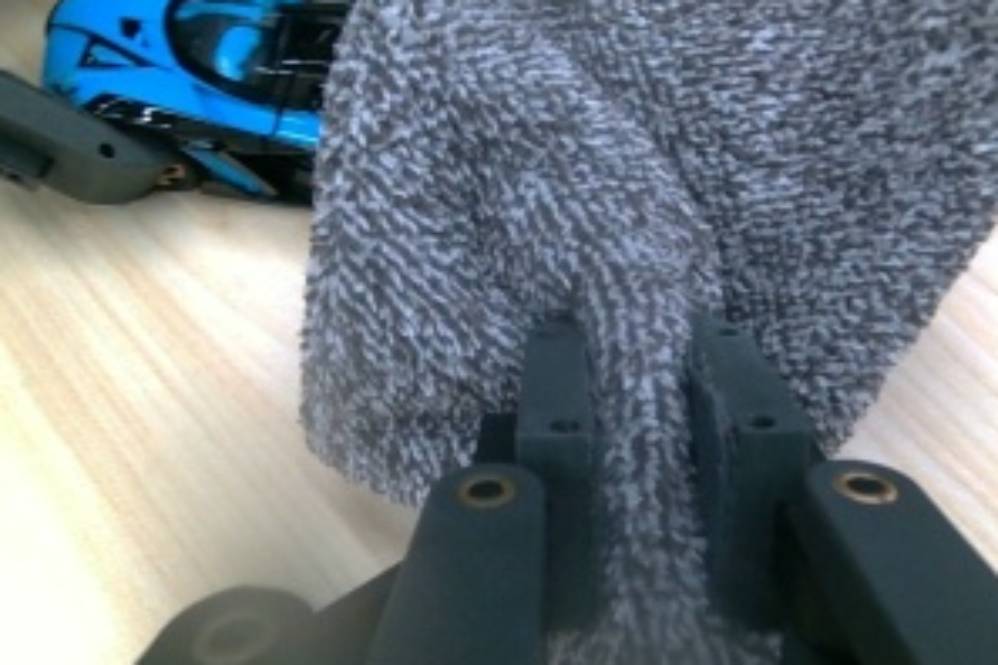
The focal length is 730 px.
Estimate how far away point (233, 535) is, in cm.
13.5
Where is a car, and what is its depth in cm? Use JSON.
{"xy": [193, 35], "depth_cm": 15.0}
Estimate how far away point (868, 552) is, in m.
0.060
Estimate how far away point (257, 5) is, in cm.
15.2
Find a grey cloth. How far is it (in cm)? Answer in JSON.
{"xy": [670, 122], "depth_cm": 12.0}
